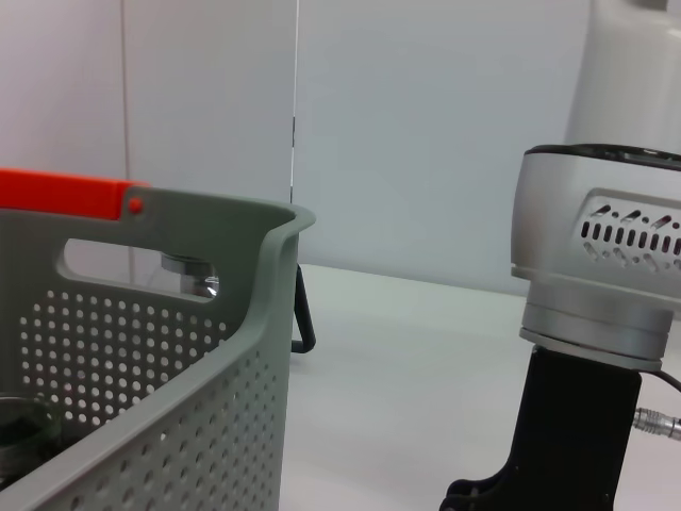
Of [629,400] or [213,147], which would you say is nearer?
[629,400]

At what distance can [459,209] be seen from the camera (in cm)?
86.3

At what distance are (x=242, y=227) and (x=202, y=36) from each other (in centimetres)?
60.5

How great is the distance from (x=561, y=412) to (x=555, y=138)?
593 mm

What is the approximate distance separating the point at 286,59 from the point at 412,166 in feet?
0.760

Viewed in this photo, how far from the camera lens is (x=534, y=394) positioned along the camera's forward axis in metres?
0.282

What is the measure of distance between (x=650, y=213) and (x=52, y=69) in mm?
432

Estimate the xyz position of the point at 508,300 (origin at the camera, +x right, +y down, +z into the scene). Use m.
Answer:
(0.222, 0.052, 0.825)

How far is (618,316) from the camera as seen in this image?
0.875 ft

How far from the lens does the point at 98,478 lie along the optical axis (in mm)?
184

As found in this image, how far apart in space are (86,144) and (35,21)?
10.3cm

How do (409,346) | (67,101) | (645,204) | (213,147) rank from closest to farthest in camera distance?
(645,204), (67,101), (409,346), (213,147)

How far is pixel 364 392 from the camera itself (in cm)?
55.5

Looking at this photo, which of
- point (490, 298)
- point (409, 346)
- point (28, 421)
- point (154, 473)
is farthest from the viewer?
point (490, 298)

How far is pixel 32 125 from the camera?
48.3 centimetres

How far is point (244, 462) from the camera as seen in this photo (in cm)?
28.1

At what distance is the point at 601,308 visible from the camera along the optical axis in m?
0.268

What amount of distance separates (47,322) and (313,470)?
0.198 meters

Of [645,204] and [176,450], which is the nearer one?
[176,450]

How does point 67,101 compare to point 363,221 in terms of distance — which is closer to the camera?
point 67,101

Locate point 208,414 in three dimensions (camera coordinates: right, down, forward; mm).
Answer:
(-46, 57, 241)

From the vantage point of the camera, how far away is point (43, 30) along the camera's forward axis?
482mm

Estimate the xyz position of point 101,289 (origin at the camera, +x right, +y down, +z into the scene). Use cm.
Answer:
(-14.1, 1.8, 39.7)
